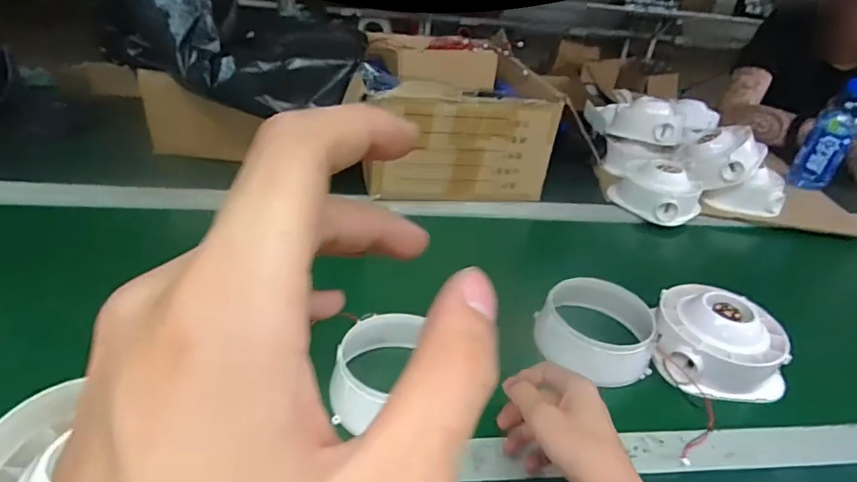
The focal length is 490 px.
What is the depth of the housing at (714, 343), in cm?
54.2
